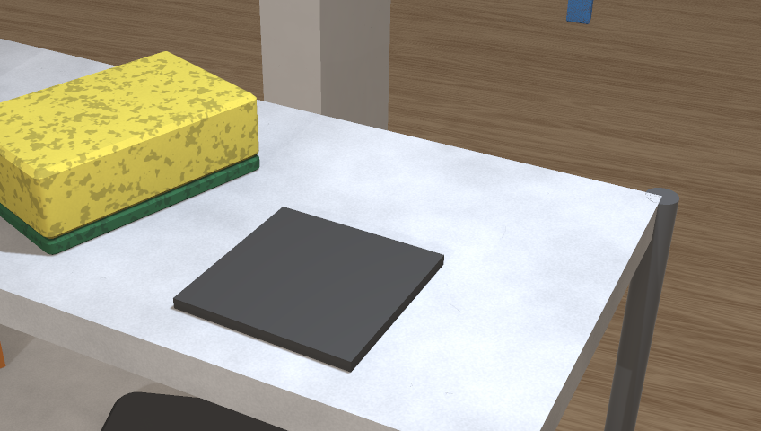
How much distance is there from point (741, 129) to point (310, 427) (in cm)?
272.9

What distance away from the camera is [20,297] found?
0.347 m

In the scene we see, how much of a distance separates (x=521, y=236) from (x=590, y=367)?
5.396 ft

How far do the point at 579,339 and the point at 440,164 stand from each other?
12.1 centimetres

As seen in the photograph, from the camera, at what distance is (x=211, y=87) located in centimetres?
40.9

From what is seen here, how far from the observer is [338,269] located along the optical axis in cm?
35.5

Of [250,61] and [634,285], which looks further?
[250,61]

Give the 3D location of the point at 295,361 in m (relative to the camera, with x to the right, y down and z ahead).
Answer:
(-0.026, 0.045, 0.320)

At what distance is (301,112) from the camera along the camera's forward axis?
1.533 feet

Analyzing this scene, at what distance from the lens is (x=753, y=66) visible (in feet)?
10.502

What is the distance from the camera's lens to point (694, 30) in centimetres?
345.6

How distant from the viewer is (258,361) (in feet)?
1.048

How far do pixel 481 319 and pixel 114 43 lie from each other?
122.63 inches

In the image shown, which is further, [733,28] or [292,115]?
[733,28]

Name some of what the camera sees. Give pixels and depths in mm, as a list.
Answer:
- tile [311,286]: 346 mm

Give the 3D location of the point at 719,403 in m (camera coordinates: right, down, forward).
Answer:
(0.614, 0.341, 1.886)

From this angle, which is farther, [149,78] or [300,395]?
[149,78]

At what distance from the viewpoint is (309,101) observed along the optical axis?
1825 millimetres
